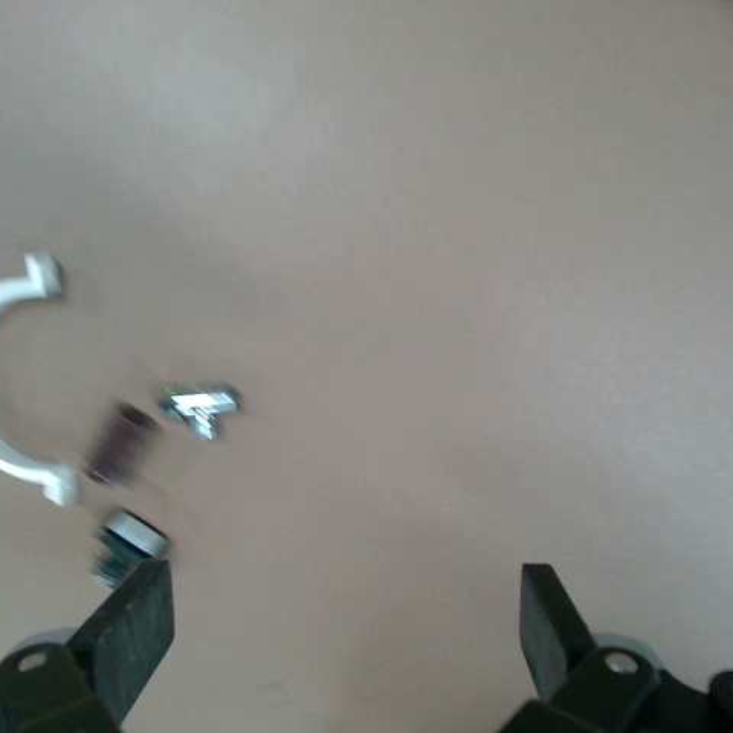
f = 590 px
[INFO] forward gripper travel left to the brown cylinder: 30.6cm
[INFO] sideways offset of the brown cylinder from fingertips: 19.6cm to the left
